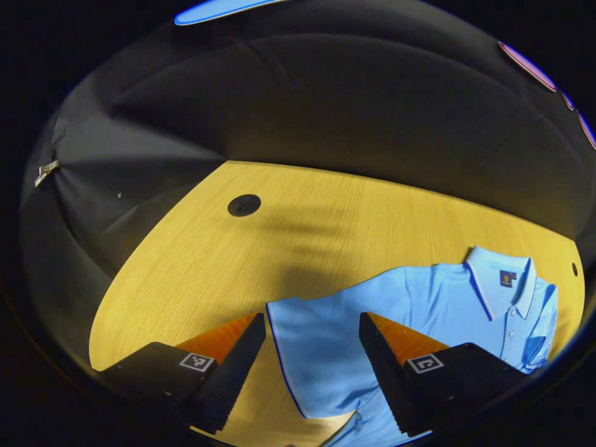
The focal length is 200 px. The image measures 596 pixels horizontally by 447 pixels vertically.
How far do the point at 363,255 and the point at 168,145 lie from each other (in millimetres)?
414

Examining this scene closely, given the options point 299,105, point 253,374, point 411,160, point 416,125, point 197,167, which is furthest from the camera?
point 197,167

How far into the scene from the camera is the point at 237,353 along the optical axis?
0.083 meters

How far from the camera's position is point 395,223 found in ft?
0.824

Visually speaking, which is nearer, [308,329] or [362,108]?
[308,329]

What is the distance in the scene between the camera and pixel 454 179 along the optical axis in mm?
237

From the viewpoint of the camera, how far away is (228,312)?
0.593 ft

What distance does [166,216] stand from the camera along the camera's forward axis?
29.2cm

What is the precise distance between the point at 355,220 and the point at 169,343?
302 mm

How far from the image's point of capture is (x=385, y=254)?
0.219 meters

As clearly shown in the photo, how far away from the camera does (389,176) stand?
295 mm

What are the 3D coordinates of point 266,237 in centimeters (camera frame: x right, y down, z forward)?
(-4.1, 2.0, 24.9)

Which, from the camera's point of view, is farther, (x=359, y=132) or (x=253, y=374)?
(x=359, y=132)

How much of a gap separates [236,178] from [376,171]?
0.247 metres

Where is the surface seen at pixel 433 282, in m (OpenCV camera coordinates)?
(0.151, 0.076, 0.177)

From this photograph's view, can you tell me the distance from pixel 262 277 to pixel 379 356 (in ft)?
0.506

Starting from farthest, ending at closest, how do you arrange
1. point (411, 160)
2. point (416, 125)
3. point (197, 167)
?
point (197, 167) > point (411, 160) > point (416, 125)

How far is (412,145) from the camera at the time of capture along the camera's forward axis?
21.7 cm

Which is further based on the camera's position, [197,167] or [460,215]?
[197,167]

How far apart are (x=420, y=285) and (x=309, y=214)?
6.97 inches

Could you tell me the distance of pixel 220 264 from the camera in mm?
223

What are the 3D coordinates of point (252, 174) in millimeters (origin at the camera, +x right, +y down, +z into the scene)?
(-85, -103, 351)

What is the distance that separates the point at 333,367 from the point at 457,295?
6.48 inches
